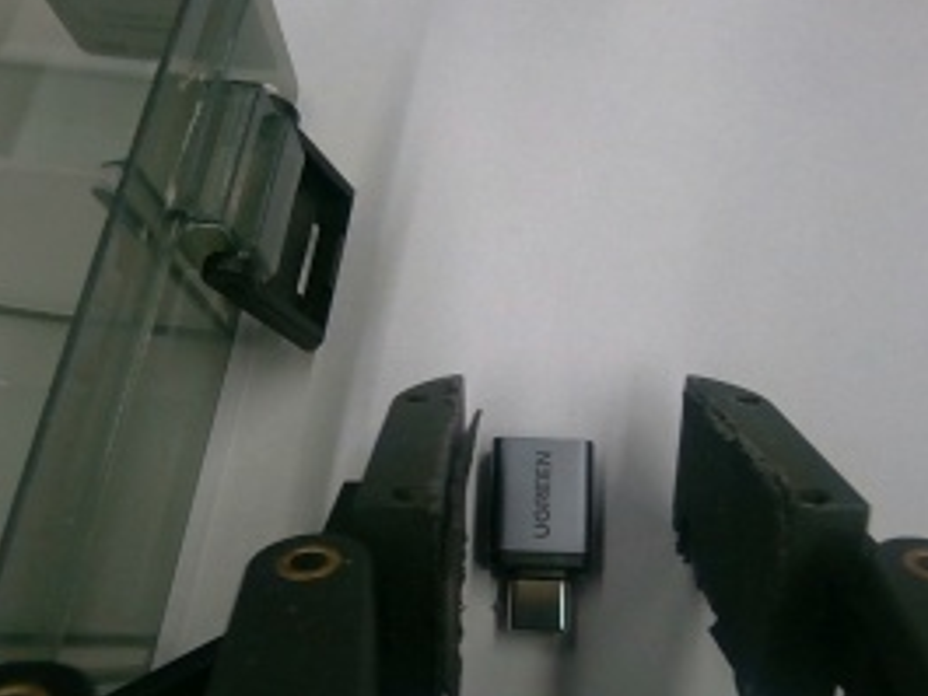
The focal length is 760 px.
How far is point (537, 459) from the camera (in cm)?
10.7
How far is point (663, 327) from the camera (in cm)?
12.3
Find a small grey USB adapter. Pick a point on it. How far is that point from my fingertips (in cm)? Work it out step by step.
Where the fingertips would meet: pixel (572, 442), depth ≈ 11.4 cm
Small grey USB adapter: pixel (541, 515), depth ≈ 10.4 cm
Ahead = object depth - fingertip depth = 10.4 - 11.4 = -1.0 cm
Right of the fingertips ≈ -0.5 cm
Down from the fingertips ≈ 1.0 cm
Straight-line distance = √(ahead² + right² + down²) = √((-1.0)² + (-0.5)² + 1.0²) = 1.5 cm
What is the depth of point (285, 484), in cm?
11.4
